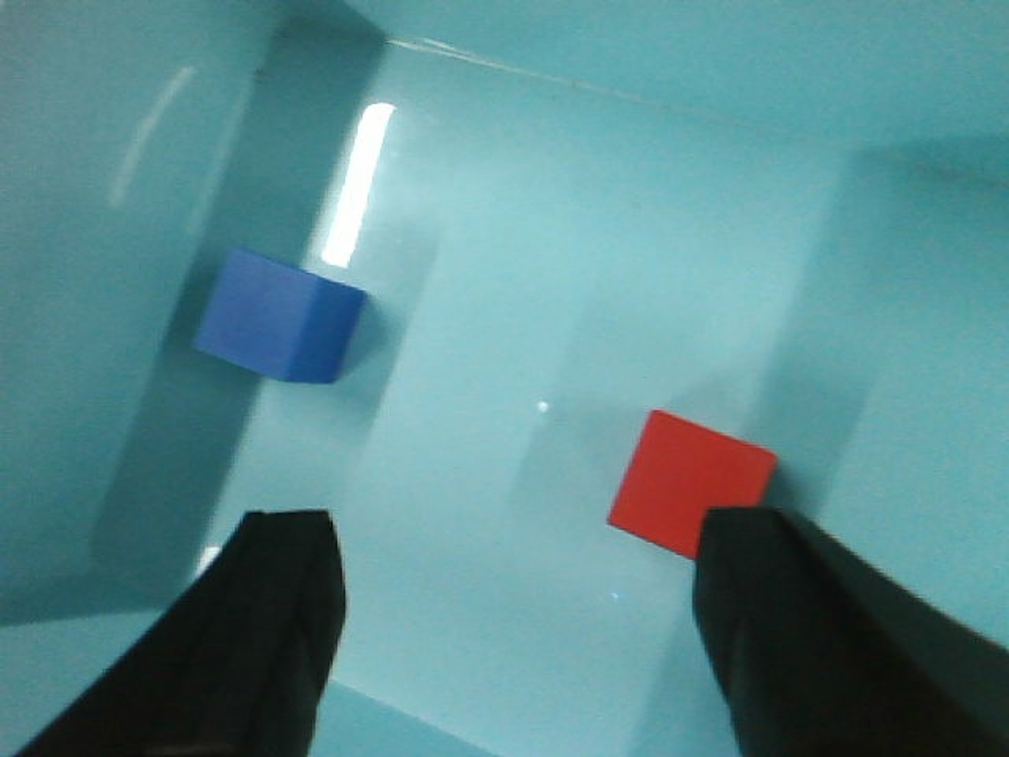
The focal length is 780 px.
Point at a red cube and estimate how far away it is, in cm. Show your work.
Location: (688, 469)
Opposite edges: (668, 547), (715, 432)
Size in the image = √((715 - 668)² + (547 - 432)²) = 124 px
Real size ≈ 3.4 cm
Depth = focal length · real size / size in the image = 780 · 3.4 / 124 = 21.4 cm
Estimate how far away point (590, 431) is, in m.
0.262
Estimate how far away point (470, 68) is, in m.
0.284
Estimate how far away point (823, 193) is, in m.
0.254
